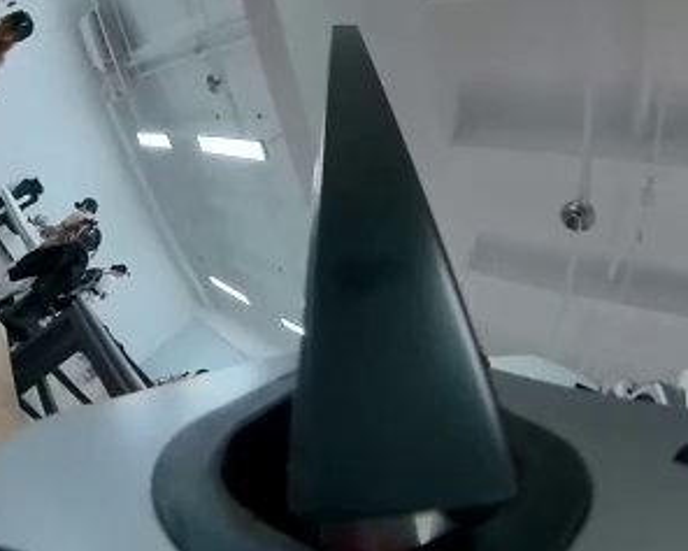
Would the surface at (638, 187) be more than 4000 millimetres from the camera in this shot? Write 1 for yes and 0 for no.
0
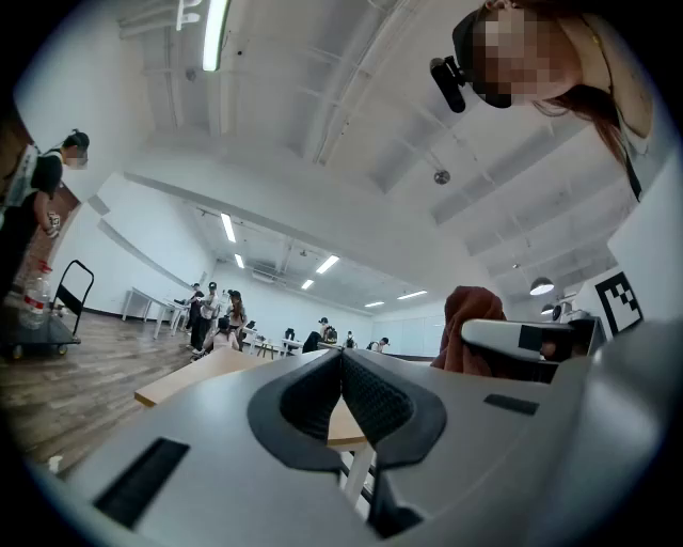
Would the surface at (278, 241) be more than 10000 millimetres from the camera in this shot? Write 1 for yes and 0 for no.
0
